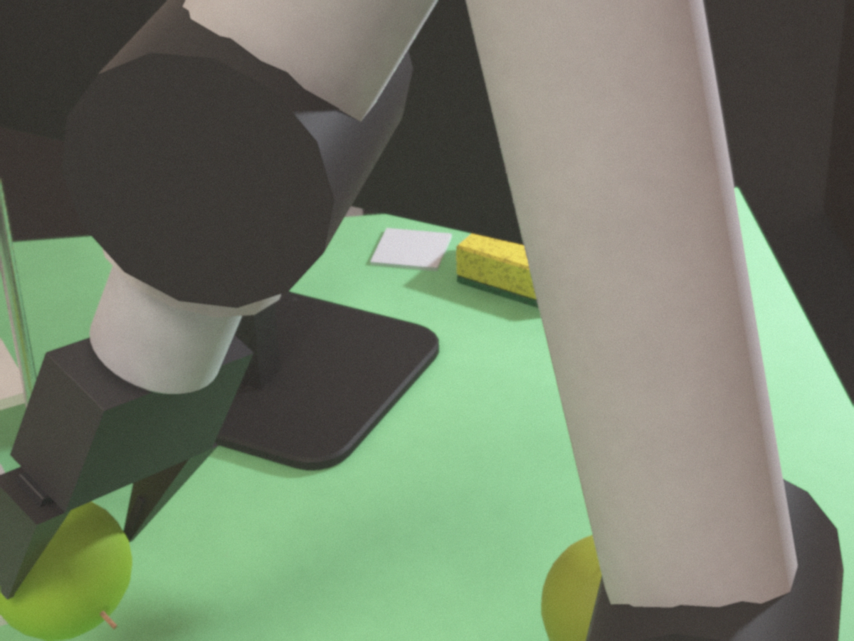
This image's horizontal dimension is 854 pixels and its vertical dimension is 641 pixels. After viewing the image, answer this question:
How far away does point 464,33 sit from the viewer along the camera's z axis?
978 millimetres

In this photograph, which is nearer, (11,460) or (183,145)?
(183,145)

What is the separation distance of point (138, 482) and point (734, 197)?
0.35 m

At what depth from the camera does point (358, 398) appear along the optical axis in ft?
3.75

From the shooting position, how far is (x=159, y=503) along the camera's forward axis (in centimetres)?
85.5

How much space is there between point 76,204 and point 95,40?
0.46m

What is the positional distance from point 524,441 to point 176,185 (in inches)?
19.72

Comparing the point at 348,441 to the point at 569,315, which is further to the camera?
the point at 348,441

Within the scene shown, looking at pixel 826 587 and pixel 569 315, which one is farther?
pixel 826 587

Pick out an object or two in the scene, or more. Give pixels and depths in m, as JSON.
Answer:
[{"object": "tile", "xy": [411, 249], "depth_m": 1.316}]

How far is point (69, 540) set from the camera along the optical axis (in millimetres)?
823

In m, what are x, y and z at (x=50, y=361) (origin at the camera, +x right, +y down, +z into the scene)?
(-0.159, 0.017, 0.743)

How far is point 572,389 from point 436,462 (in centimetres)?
42.4

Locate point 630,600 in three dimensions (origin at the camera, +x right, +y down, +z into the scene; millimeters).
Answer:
(84, 115, 727)

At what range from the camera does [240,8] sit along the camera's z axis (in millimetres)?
631

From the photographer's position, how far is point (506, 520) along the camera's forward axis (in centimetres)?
105.1

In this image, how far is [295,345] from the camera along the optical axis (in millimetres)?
1199

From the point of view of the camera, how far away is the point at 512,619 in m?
0.98
